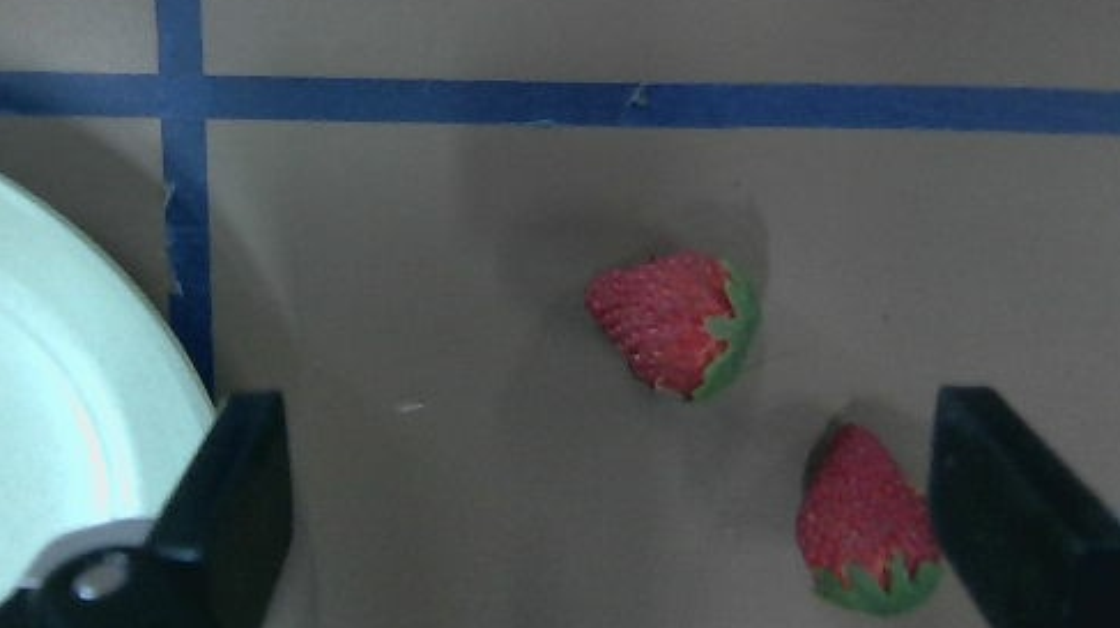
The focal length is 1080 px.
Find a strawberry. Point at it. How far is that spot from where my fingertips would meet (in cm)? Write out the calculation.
Where the fingertips would meet: pixel (606, 425), depth ≈ 15.9 cm
Strawberry: pixel (681, 316), depth ≈ 22.0 cm
Forward = object depth - fingertip depth = 22.0 - 15.9 = 6.1 cm
Right of the fingertips ≈ 2.0 cm
Down from the fingertips ≈ -0.8 cm
Straight-line distance = sqrt(forward^2 + right^2 + down^2) = sqrt(6.1^2 + 2.0^2 + (-0.8)^2) = 6.5 cm
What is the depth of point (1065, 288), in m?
0.243
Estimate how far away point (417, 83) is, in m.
0.234
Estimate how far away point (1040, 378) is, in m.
0.248
